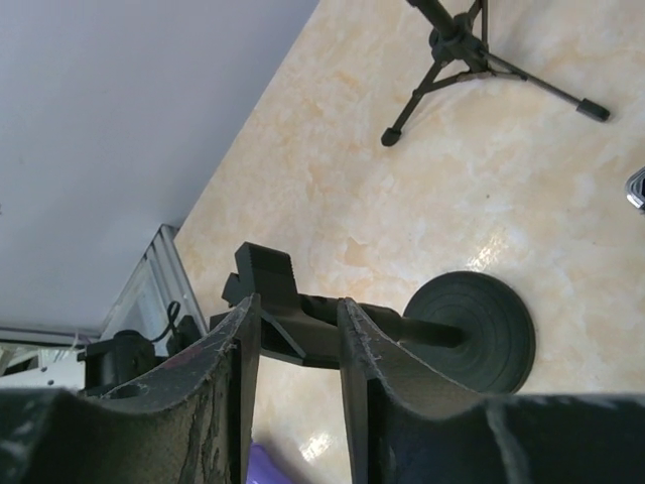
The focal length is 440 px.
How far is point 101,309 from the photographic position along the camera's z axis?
82.4 centimetres

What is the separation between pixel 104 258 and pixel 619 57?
76.3 centimetres

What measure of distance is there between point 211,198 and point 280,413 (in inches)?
14.07

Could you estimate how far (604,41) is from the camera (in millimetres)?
337

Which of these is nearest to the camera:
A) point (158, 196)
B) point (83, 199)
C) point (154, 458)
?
point (154, 458)

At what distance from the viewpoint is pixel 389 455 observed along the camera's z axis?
0.07 m

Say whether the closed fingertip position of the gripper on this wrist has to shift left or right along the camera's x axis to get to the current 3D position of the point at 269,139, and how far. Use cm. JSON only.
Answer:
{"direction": "left", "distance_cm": 6.7}

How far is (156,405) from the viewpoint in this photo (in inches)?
2.39

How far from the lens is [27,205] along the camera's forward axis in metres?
0.64

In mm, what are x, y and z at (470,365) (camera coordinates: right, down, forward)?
(113, 94, 335)

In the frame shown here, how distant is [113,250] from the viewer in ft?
2.49

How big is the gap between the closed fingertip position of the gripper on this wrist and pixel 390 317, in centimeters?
13.6

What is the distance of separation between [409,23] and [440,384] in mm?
488

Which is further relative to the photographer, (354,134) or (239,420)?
(354,134)

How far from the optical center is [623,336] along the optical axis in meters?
0.29

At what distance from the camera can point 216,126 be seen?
0.71 meters

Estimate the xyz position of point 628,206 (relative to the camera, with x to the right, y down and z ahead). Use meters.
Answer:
(0.209, -0.024, 0.301)

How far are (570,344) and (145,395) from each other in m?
0.32

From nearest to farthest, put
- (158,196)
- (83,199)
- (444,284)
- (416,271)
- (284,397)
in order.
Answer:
(444,284)
(416,271)
(284,397)
(83,199)
(158,196)

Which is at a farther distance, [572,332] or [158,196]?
[158,196]

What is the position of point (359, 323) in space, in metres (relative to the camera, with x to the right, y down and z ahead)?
(0.010, 0.022, 0.117)

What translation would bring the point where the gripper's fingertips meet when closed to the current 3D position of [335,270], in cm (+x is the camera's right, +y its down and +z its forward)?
(2.1, 0.9, 32.3)

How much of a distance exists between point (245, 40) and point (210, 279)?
35.9 centimetres

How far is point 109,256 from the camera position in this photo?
0.76 meters

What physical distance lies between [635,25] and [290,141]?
14.65 inches

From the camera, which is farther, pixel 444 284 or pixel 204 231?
pixel 204 231

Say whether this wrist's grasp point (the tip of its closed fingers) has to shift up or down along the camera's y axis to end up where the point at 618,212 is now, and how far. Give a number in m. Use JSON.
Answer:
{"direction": "up", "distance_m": 0.042}
